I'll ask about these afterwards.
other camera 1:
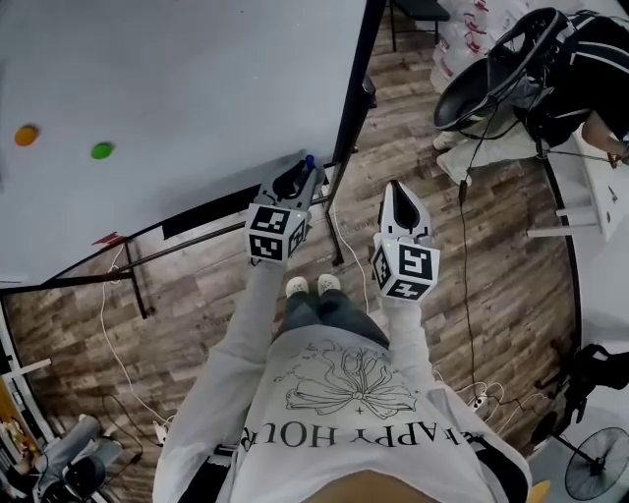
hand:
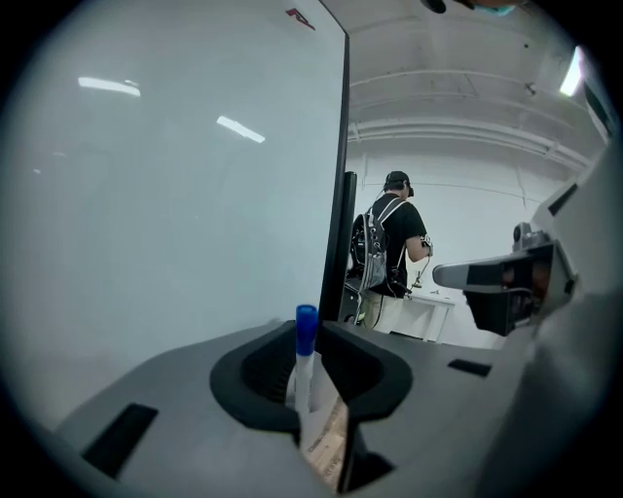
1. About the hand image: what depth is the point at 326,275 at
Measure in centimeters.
19.1
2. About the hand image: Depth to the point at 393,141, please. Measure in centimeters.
200.7
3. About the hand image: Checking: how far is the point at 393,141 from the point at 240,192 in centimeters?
302.9
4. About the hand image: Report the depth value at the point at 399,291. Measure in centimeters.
82.9
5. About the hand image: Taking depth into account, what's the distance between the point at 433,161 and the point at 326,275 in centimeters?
279.2
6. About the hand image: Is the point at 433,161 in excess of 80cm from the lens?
yep
